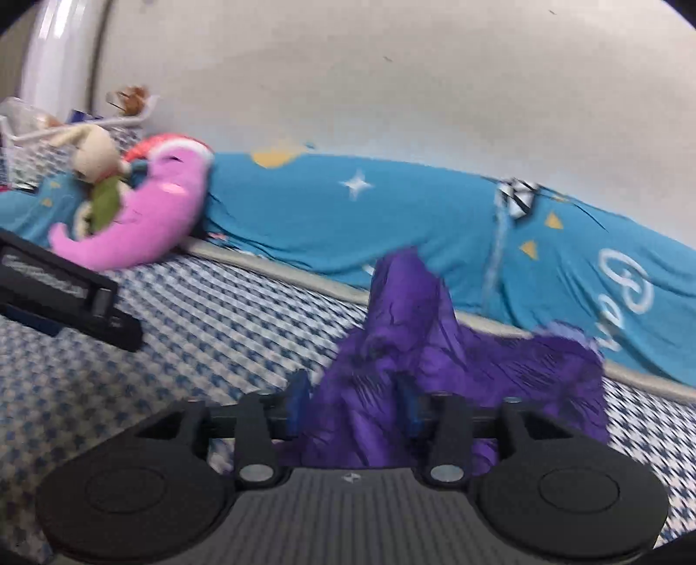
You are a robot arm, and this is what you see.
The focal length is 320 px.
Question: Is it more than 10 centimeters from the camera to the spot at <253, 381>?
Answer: Yes.

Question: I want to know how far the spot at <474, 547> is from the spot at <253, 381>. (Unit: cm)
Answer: 24.8 centimeters.

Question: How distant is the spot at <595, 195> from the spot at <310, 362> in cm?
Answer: 42.7 centimeters.

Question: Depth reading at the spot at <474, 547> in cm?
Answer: 3.7 centimeters.

